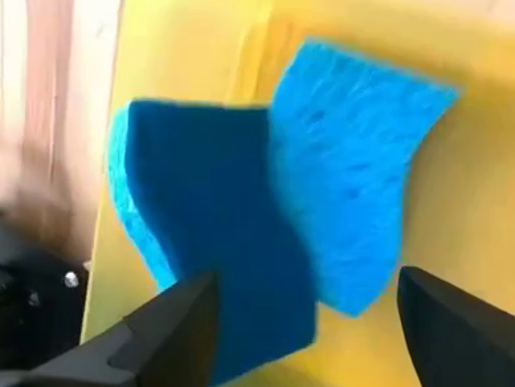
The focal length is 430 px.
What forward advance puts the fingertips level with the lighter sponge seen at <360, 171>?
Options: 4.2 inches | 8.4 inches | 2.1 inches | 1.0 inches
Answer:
2.1 inches
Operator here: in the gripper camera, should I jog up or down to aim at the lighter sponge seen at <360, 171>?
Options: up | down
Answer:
up
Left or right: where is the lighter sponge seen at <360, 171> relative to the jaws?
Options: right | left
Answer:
right
